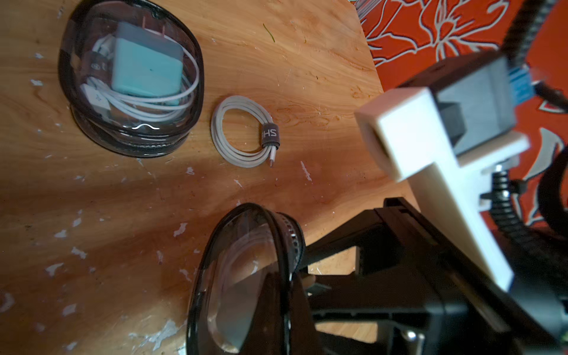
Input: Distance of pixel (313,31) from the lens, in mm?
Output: ~371 millimetres
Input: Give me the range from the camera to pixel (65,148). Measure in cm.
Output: ~12.3 centimetres
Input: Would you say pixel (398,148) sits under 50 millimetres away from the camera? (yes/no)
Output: no
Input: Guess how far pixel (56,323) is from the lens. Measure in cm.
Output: ~10.4 centimetres
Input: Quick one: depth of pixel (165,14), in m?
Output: ~0.152 metres
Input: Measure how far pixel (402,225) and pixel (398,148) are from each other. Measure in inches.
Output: ~2.8 inches
